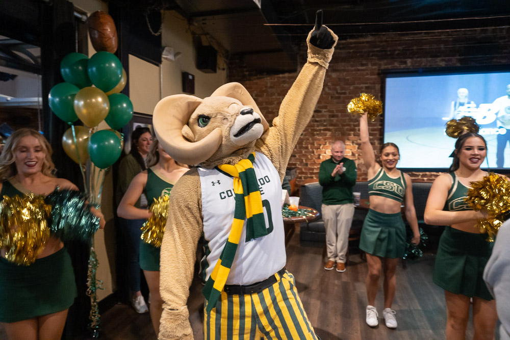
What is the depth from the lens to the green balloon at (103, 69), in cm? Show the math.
Edges: (105, 51), (105, 92)
Actual size across the line of sight ≈ 30.0 cm
Apparent size = 92 - 51 = 41 px
Focal length ≈ 320 px
Distance from the camera = focal length * actual size / apparent size = 320 * 30.0 / 41 = 234.1 cm
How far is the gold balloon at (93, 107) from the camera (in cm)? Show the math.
Edges: (91, 86), (91, 128)
Actual size across the line of sight ≈ 29.4 cm
Apparent size = 128 - 86 = 42 px
Distance from the camera = focal length * actual size / apparent size = 320 * 29.4 / 42 = 224.0 cm
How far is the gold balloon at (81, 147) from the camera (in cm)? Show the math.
Edges: (76, 125), (76, 163)
Actual size across the line of sight ≈ 28.0 cm
Apparent size = 163 - 125 = 38 px
Distance from the camera = focal length * actual size / apparent size = 320 * 28.0 / 38 = 235.8 cm
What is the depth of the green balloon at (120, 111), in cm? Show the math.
Edges: (119, 93), (119, 129)
Actual size across the line of sight ≈ 28.8 cm
Apparent size = 129 - 93 = 36 px
Distance from the camera = focal length * actual size / apparent size = 320 * 28.8 / 36 = 256.0 cm
